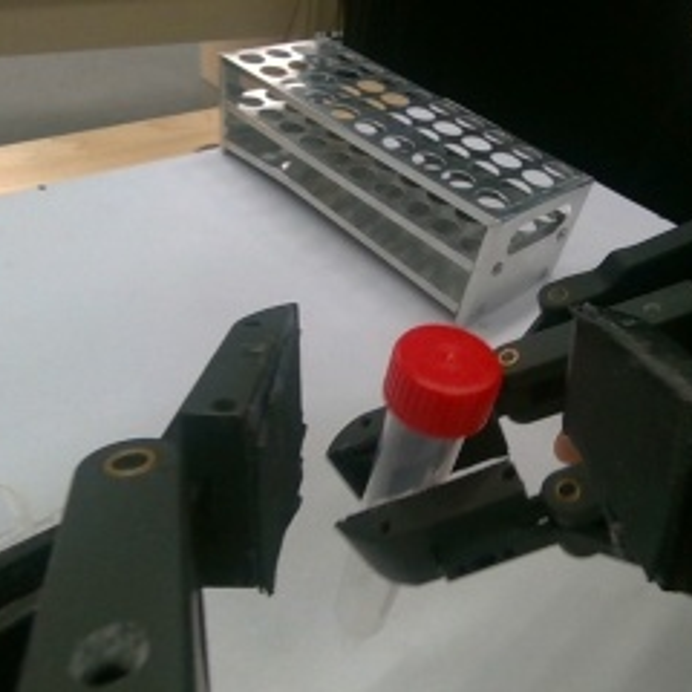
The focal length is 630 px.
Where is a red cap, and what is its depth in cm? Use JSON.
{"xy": [445, 376], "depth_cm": 11.2}
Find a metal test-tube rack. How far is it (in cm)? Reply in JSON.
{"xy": [459, 203], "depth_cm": 33.3}
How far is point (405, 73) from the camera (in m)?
1.438
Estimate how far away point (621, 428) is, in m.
0.088
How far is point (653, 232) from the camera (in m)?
0.496
